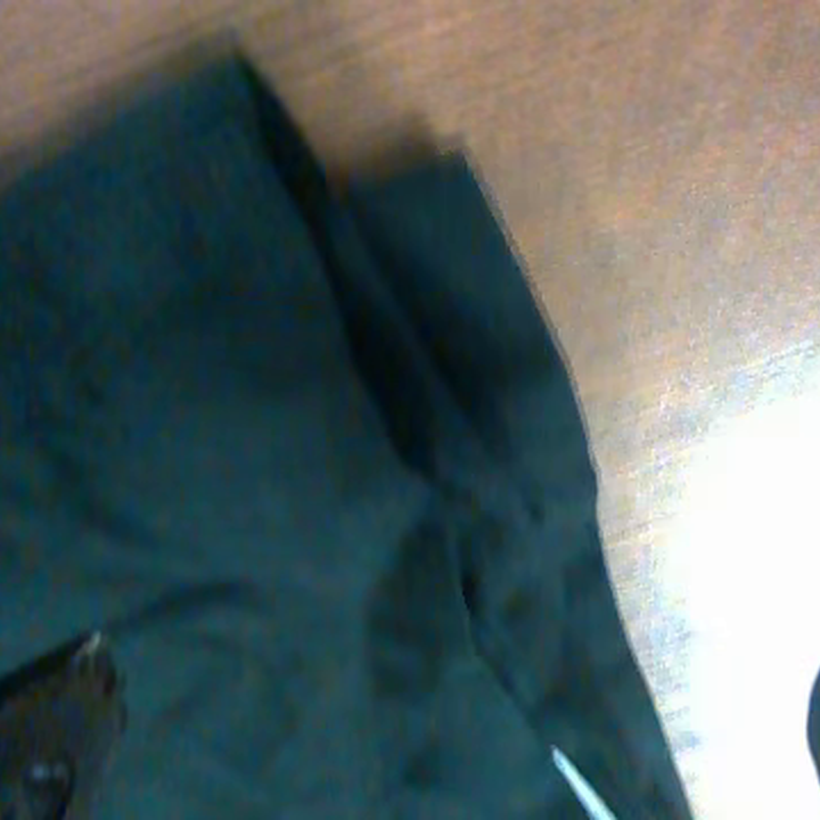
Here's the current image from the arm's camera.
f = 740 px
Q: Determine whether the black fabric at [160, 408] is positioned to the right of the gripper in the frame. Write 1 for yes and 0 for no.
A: 0
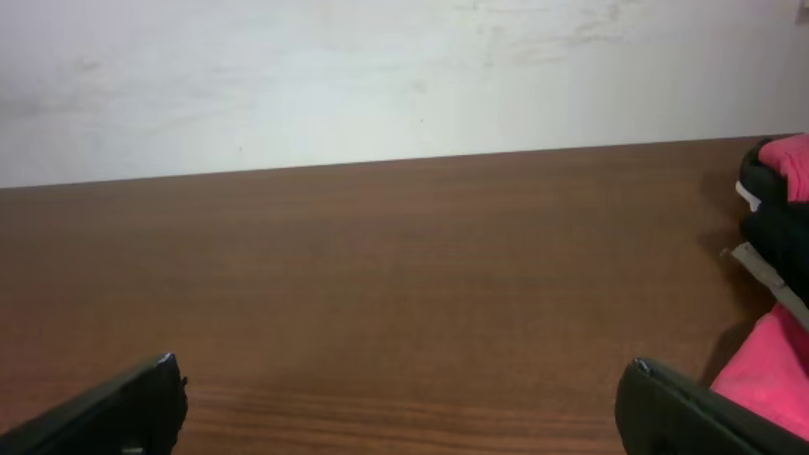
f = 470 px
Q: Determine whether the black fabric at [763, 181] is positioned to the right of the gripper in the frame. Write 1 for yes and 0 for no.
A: 1
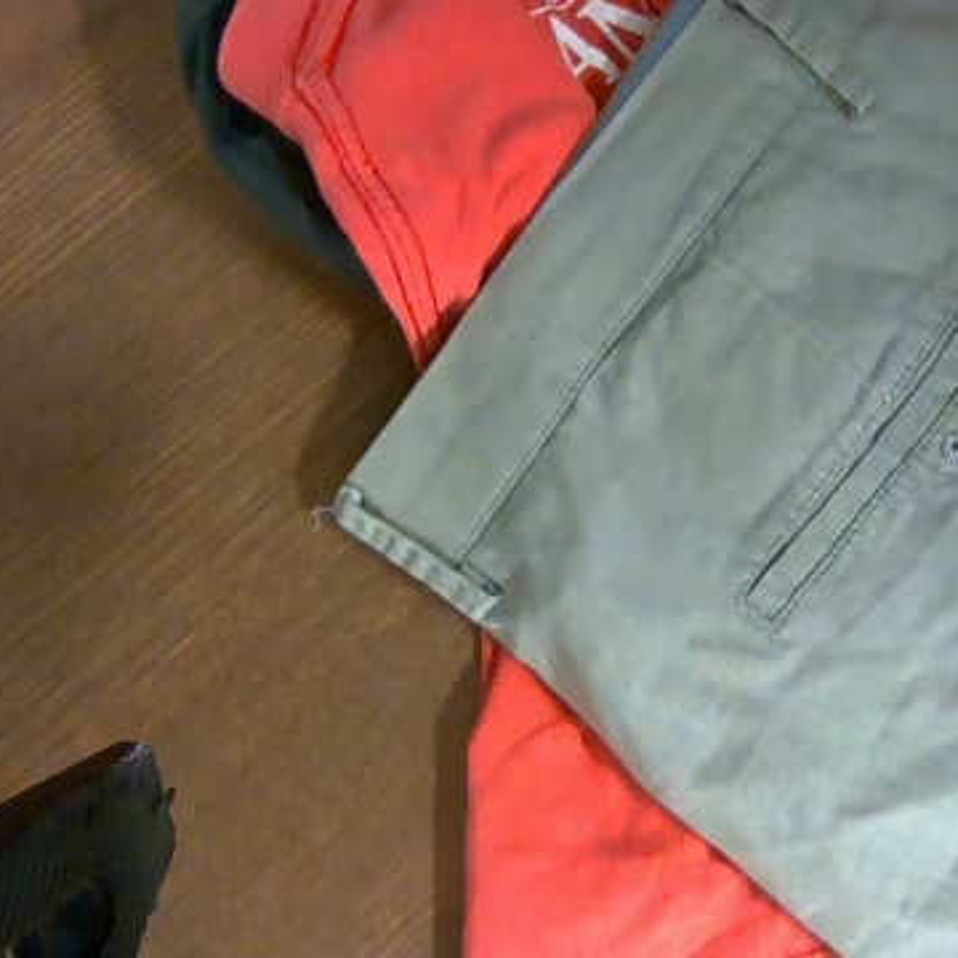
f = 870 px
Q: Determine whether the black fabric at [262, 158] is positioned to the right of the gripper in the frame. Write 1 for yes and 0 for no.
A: 0
